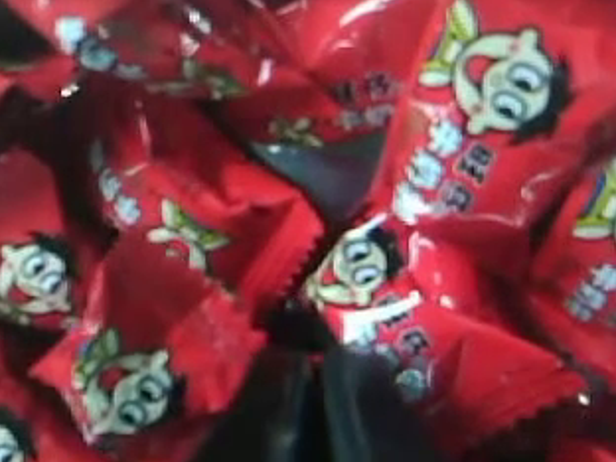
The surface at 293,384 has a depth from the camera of 0.105 m.
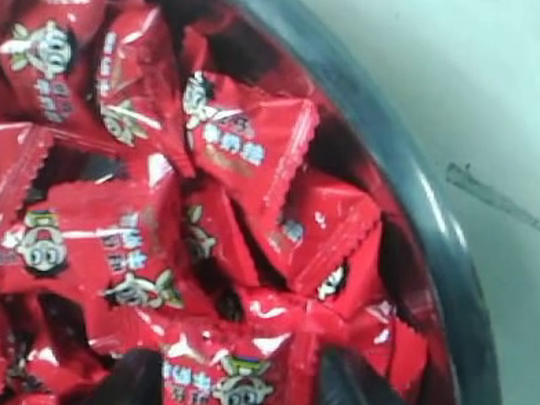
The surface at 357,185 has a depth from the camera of 0.147 m.
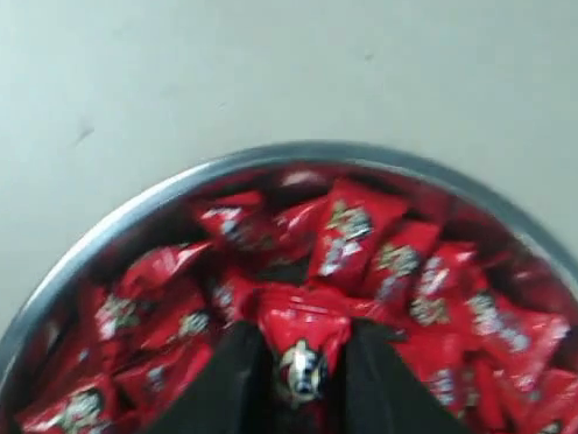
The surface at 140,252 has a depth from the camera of 0.211 m.
